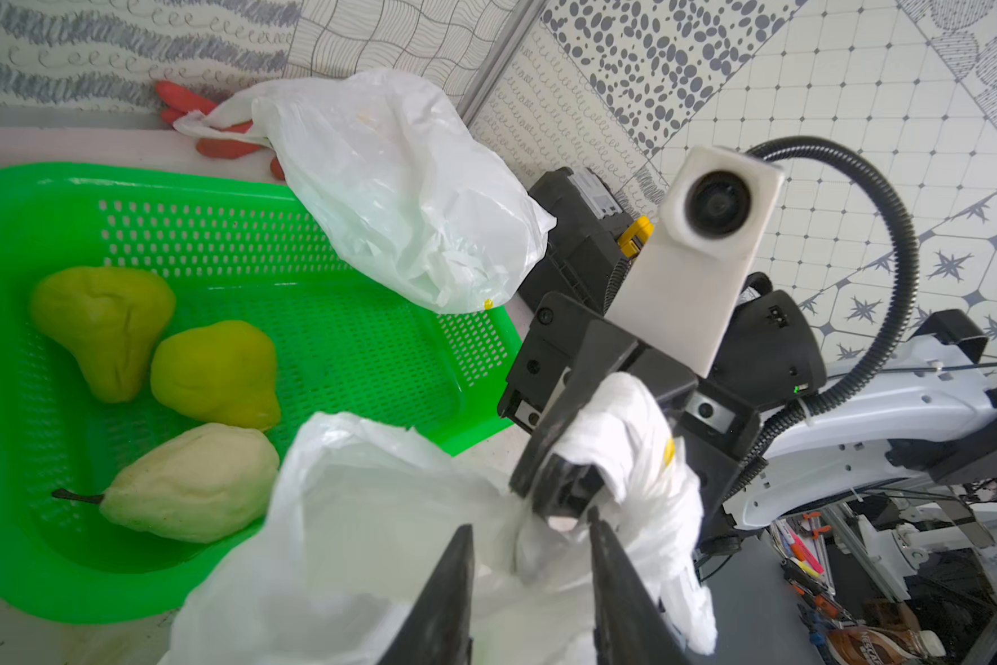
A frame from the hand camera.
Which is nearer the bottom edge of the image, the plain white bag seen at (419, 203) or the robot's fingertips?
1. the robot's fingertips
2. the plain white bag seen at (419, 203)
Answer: 1
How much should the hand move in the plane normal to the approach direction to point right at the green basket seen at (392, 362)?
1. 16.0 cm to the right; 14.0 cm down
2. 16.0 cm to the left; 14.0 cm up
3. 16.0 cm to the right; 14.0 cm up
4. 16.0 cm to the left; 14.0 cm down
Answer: 4
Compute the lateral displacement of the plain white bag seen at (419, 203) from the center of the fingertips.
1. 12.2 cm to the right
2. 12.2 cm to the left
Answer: 2
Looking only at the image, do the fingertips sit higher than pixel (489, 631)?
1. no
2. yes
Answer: 2
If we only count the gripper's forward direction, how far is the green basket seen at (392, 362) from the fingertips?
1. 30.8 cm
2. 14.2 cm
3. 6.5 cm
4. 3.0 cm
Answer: 1
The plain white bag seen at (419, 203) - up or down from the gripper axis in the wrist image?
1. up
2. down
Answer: 1
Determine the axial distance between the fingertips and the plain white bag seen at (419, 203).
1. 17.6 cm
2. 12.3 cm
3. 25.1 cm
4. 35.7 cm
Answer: 4
